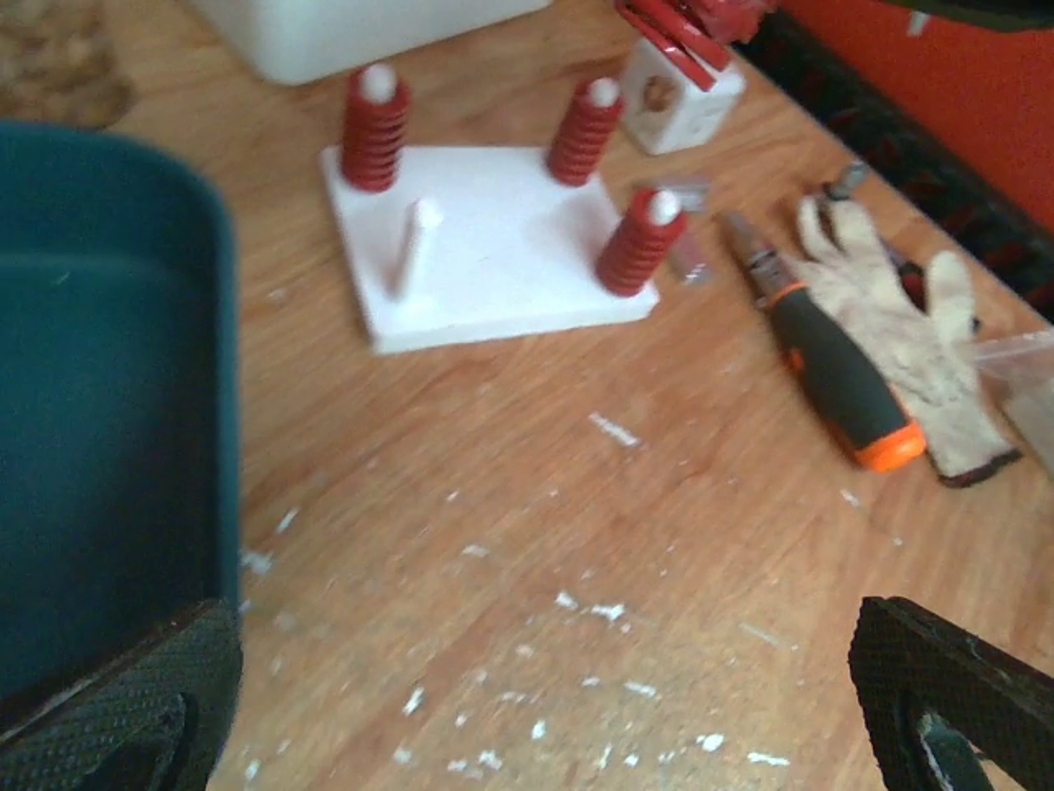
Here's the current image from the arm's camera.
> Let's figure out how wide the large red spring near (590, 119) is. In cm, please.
2.8 centimeters
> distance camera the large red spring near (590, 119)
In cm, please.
Close to 34.2 centimeters.
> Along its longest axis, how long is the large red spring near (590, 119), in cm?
My estimate is 6.1 centimeters.
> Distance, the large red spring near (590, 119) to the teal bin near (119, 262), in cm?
That's roughly 23.8 centimeters.
